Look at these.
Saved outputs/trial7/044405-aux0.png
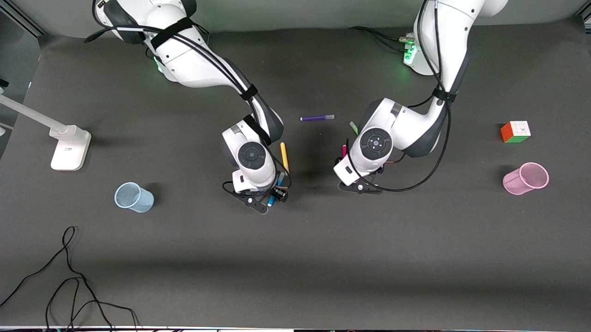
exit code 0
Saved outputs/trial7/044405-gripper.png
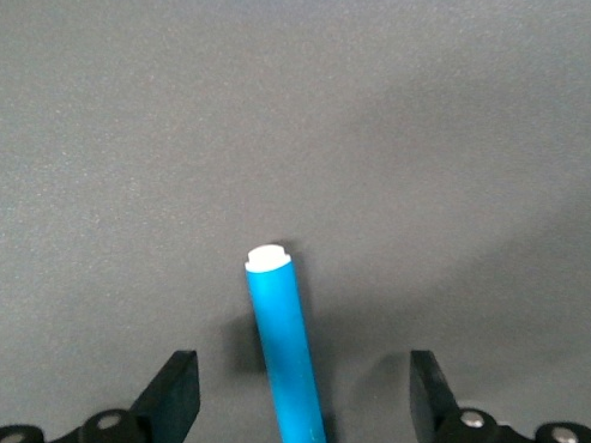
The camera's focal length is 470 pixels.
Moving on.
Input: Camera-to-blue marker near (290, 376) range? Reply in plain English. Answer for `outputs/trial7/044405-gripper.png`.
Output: By my estimate, the blue marker near (290, 376) is 0.157 m from the camera.
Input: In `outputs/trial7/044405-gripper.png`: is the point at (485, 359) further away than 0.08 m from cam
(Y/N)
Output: Y
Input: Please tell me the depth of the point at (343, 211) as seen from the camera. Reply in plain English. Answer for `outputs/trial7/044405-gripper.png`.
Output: The estimated depth of the point at (343, 211) from the camera is 0.158 m.
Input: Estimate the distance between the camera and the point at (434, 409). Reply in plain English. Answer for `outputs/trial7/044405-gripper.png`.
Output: The camera is separated from the point at (434, 409) by 0.117 m.
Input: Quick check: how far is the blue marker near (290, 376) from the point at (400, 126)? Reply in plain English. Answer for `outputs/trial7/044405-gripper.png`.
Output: A string stretched from the blue marker near (290, 376) to the point at (400, 126) would measure 0.091 m.
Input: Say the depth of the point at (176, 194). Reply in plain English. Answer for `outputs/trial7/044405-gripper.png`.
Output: In camera coordinates, the point at (176, 194) has a depth of 0.161 m.
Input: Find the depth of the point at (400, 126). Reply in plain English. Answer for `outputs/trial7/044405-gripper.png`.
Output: The point at (400, 126) has a depth from the camera of 0.152 m.
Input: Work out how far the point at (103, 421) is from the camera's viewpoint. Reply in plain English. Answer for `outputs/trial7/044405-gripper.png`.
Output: The picture puts the point at (103, 421) at a depth of 0.114 m.
